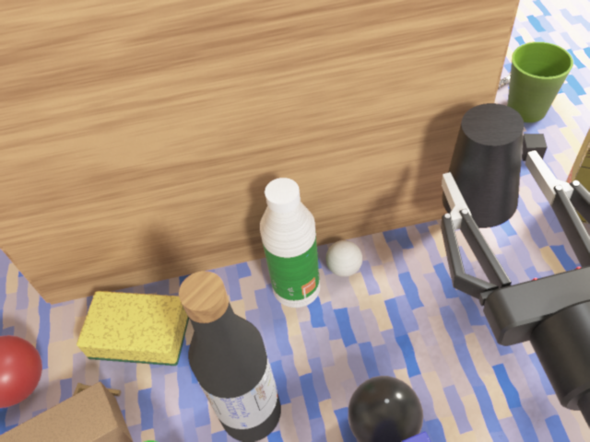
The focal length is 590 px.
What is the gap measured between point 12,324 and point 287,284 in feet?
1.026

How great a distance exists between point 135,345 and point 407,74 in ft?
1.198

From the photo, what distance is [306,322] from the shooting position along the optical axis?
2.041 ft

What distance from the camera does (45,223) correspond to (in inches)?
21.88

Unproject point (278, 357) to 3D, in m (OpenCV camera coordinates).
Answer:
(-0.016, 0.140, 0.601)

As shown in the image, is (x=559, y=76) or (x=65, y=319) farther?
(x=559, y=76)

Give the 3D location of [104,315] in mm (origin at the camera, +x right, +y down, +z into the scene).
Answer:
(-197, 98, 607)

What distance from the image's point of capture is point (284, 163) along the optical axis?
0.560m

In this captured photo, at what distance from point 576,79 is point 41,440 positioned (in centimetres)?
78.5

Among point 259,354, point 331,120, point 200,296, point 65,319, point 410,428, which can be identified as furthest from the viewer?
point 65,319

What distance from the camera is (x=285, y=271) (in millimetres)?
576

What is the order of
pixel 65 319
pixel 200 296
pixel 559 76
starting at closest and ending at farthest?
pixel 200 296
pixel 65 319
pixel 559 76

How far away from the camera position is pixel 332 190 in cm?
60.6

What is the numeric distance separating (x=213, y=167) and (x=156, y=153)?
0.180 ft

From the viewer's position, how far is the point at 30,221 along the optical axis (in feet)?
1.804

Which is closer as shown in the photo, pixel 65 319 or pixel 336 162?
pixel 336 162

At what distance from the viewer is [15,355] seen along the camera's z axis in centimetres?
56.1

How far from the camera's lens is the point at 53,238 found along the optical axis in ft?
1.887

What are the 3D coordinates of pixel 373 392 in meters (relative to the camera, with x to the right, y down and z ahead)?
(0.068, 0.148, 0.506)

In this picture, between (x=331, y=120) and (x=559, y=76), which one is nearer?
(x=331, y=120)

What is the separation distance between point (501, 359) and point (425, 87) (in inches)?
10.89

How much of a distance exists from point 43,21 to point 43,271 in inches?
11.67

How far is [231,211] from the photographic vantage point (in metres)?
0.599
